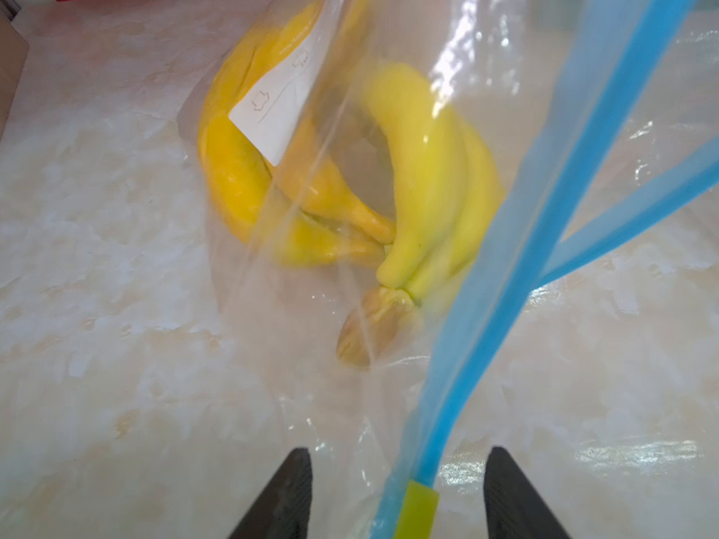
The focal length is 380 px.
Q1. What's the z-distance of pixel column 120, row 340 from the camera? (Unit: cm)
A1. Roughly 26.7 cm

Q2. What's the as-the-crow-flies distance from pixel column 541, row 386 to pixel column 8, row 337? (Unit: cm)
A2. Roughly 34.4 cm

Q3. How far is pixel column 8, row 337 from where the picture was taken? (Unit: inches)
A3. Roughly 11.1 in

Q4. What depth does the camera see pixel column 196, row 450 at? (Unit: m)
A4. Roughly 0.226 m

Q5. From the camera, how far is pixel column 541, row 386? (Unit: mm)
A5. Roughly 206 mm

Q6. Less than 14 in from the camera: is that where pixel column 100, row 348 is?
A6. Yes

